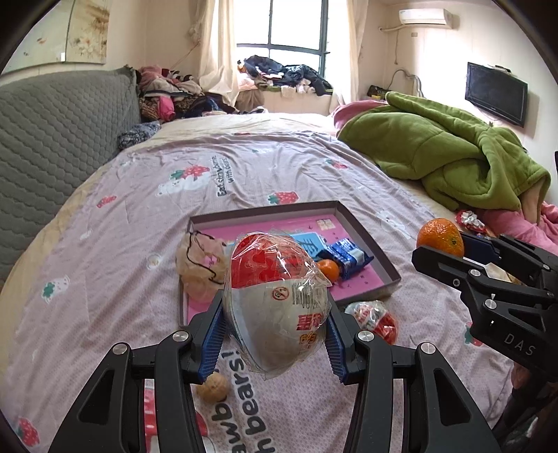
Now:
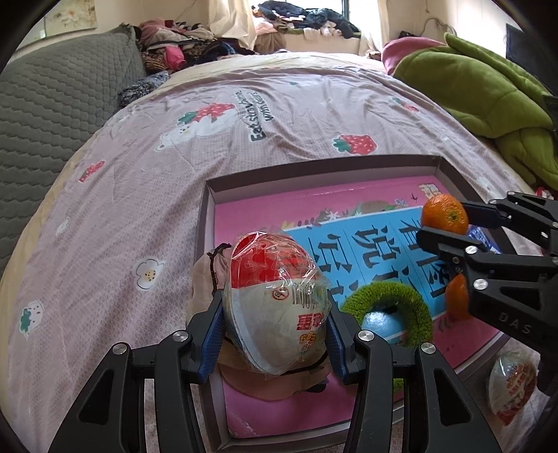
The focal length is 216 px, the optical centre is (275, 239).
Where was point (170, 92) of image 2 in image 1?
[163, 147]
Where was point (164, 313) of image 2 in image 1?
[162, 278]
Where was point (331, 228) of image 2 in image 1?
hidden
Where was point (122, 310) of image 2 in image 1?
[137, 278]
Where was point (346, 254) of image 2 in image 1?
hidden
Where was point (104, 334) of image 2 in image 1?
[123, 289]
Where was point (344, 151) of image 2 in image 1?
[273, 203]
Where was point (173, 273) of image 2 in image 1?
[169, 260]
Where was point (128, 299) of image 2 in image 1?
[142, 273]
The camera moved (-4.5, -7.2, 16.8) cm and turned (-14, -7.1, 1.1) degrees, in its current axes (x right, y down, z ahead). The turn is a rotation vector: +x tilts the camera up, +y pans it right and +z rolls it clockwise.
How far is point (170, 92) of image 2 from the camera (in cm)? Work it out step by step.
Match in image 1: (163, 147)
Lens distortion: too large to triangulate
Depth by eye ≈ 51.8 cm
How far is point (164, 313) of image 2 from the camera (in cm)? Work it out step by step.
Match in image 1: (162, 278)
Lens distortion: too large to triangulate
Depth by eye ≈ 14.9 cm
